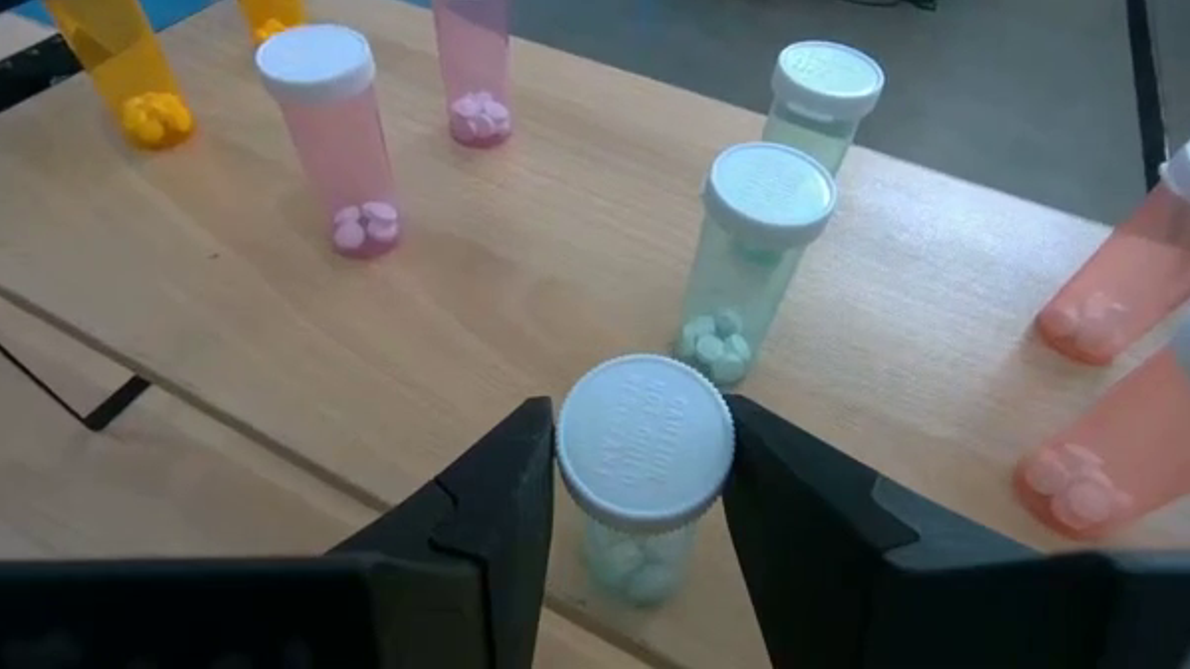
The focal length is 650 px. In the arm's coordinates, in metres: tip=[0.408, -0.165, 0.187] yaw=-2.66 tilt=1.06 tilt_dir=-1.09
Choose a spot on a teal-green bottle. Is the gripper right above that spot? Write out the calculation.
Teal-green bottle: pixel (635, 550)
Going straight down, the gripper lands at: (647, 421)
Offset right in the image ≈ -0.001 m
Offset up in the image ≈ -0.010 m
Image right, in the arm's axes = (cos(yaw), sin(yaw)) = (cos(-2.66), sin(-2.66)) = (-0.886, -0.463)
Image up, in the arm's axes = (-sin(yaw), cos(yaw)) = (0.463, -0.886)
Move = offset right × image right + offset up × image up = -0.001 × (-0.886, -0.463) + (-0.010) × (0.463, -0.886) = (-0.004, 0.009) m
Target = tip + move = (0.408, -0.165) + (-0.004, 0.009) = (0.404, -0.156) m
Length of the move = √((-0.004)² + 0.009²) = 0.010 m
Lined up (within 0.02 m)? 0.010 < 0.02, so yes
